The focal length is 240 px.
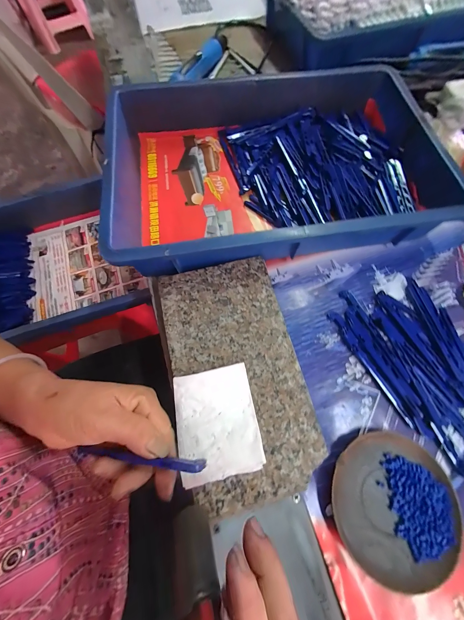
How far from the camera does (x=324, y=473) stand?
0.813ft

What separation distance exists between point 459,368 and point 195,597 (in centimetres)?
31.3

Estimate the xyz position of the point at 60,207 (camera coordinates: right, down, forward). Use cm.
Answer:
(-37.2, -22.7, 52.4)

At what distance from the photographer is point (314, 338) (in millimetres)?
287

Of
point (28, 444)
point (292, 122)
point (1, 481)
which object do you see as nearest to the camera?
point (1, 481)

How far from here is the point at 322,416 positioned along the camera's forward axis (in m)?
0.261

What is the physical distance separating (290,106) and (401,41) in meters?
0.255

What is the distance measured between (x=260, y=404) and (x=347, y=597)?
0.170m

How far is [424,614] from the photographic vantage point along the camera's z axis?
0.213 metres

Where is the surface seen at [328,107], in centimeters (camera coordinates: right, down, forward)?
(16.6, -34.7, 37.3)

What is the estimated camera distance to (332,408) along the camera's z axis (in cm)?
26.3

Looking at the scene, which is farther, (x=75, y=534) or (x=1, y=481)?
(x=75, y=534)

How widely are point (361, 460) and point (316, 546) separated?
84 mm

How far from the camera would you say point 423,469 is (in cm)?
23.6

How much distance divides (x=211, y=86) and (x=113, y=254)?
301mm

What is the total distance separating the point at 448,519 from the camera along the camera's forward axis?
220 millimetres

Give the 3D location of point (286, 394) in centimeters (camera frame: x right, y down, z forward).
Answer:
(5.7, 8.5, 24.7)

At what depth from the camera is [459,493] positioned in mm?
239

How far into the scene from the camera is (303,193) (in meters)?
0.329

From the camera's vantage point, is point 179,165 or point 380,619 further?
point 179,165

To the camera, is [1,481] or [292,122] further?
[292,122]

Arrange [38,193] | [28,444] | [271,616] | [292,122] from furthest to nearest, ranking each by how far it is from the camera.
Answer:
[38,193] → [292,122] → [28,444] → [271,616]

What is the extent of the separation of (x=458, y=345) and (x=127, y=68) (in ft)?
2.450
